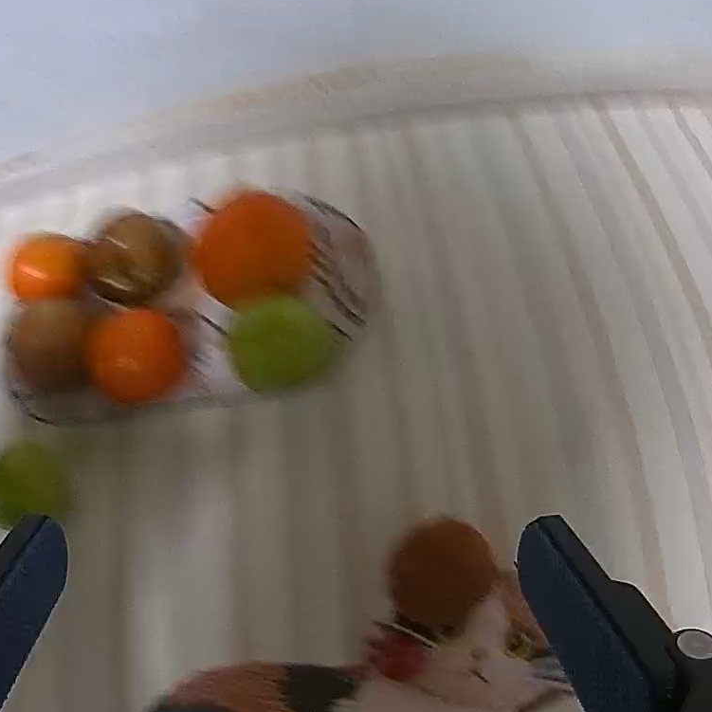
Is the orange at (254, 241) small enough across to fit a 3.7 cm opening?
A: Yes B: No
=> B: No
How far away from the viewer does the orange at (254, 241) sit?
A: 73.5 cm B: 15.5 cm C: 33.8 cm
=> C: 33.8 cm
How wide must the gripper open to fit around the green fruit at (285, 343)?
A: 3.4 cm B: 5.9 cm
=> B: 5.9 cm
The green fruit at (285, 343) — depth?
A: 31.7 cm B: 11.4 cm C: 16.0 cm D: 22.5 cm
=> A: 31.7 cm
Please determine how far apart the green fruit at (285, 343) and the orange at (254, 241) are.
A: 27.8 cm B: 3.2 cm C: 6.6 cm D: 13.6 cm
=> C: 6.6 cm
